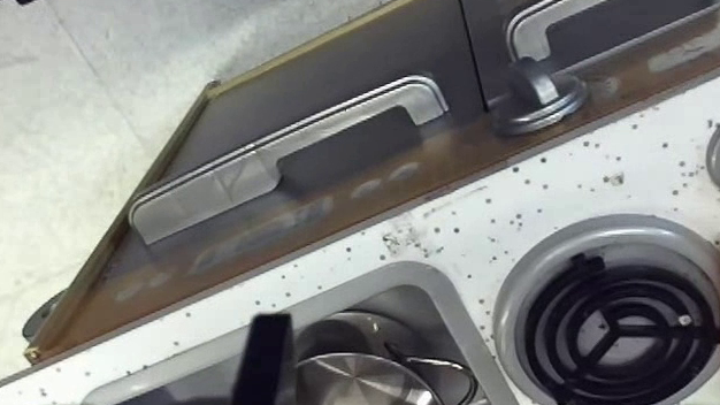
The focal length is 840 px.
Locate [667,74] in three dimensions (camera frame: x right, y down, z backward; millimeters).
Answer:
(163, -68, -445)

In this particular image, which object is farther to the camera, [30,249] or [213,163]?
[30,249]

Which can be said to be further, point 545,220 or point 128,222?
point 128,222

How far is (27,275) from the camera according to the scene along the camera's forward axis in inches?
45.25

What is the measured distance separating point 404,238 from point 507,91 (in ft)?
0.409

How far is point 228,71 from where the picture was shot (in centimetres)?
100.2

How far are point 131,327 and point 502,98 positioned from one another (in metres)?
0.262

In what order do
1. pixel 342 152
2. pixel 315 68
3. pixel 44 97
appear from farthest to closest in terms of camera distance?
pixel 44 97 > pixel 315 68 > pixel 342 152

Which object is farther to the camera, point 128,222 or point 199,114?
point 199,114

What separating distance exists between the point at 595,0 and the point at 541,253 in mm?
178

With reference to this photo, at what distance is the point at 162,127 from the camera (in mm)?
1034

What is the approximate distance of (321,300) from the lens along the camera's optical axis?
0.479m

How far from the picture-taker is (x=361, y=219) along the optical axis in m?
0.473

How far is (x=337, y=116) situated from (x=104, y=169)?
572 millimetres

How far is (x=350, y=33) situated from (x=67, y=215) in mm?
458

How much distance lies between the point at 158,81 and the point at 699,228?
0.718 m

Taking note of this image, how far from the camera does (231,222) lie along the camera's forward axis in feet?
1.882

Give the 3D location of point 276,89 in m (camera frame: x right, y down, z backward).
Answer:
(-0.077, -0.105, -0.795)

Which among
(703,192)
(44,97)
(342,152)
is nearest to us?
(703,192)

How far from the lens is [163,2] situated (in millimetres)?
969

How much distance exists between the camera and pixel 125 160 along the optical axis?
105.8 cm

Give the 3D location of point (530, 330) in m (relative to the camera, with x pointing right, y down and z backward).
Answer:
(0.097, 0.073, -0.471)

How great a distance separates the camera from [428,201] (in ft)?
1.491
